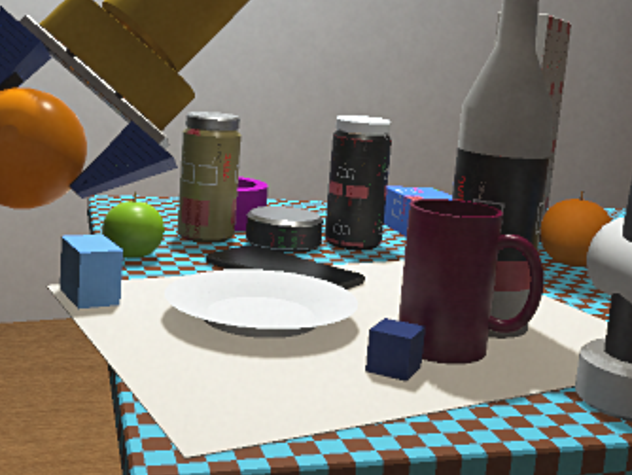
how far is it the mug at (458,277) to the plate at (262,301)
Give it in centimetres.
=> The distance separating the mug at (458,277) and the plate at (262,301) is roughly 19.0 centimetres.
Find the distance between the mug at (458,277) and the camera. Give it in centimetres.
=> The camera depth at the mug at (458,277) is 64.2 centimetres.
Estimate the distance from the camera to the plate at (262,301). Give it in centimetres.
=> From the lens, the plate at (262,301) is about 75.6 centimetres away.
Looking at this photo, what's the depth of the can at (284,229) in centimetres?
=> In camera coordinates, the can at (284,229) has a depth of 93.7 centimetres.
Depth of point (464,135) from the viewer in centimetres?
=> The camera is separated from point (464,135) by 71.1 centimetres.
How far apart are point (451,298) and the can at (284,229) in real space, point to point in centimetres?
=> The direct distance between point (451,298) and the can at (284,229) works out to 32.5 centimetres.
